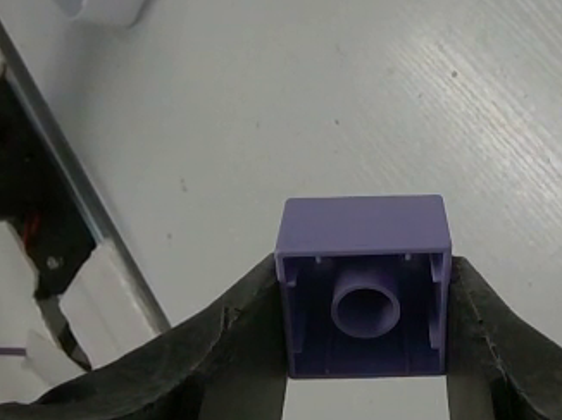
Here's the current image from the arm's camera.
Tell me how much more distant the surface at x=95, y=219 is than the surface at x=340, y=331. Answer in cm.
41.7

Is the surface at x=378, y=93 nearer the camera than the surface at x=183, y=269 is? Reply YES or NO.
YES

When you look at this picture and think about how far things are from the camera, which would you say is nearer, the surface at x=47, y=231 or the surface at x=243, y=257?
surface at x=243, y=257

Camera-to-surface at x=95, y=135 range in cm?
55.5

